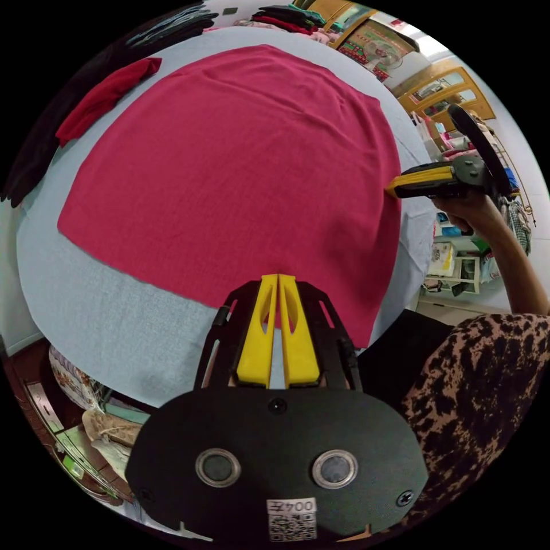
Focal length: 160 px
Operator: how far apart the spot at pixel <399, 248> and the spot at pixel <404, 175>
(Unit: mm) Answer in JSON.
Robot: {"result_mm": 118}
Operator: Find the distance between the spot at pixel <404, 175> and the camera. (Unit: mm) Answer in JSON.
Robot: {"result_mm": 167}
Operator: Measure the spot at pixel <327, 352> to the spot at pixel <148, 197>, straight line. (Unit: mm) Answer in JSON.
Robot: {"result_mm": 204}
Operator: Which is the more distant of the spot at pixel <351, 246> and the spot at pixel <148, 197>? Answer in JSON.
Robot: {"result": "spot at pixel <351, 246>"}
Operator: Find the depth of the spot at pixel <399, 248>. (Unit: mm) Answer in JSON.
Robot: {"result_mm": 217}
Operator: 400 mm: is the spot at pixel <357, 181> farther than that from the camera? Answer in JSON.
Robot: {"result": false}
